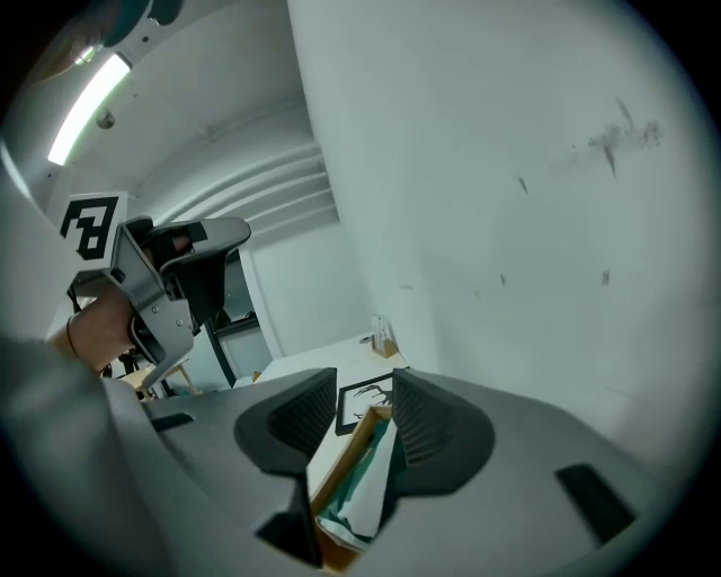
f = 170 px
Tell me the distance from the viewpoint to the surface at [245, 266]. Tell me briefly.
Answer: About 1.21 m from the camera.
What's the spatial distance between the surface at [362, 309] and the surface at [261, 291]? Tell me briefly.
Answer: 0.84 m
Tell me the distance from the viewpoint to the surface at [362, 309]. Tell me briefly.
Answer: Roughly 1.41 m from the viewpoint.
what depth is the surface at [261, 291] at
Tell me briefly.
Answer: About 1.25 m from the camera.
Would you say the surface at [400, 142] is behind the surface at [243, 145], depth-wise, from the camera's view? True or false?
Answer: False.
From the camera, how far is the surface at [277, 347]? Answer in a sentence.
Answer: It's about 1.22 m away.
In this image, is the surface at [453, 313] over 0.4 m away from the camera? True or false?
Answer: False.
